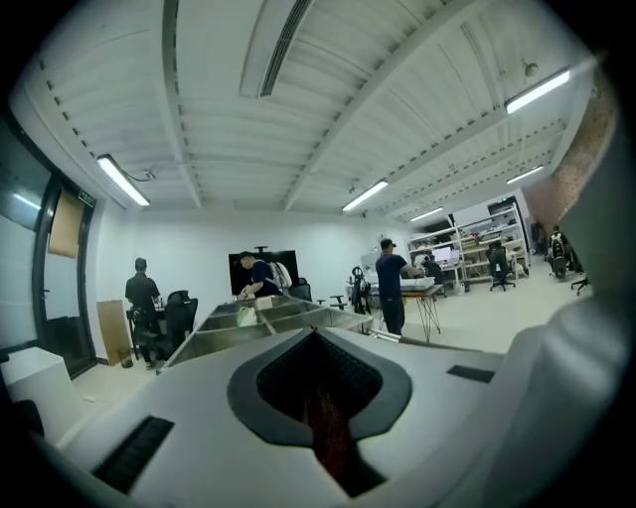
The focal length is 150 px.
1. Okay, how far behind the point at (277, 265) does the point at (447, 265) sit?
1.59 meters.
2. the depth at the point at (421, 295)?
1.73 meters.
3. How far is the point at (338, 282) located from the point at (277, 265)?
2.07 meters.
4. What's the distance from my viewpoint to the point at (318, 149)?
1.90 meters.
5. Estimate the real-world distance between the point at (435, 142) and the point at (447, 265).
3.61 meters.
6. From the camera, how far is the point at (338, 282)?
3.82 meters.
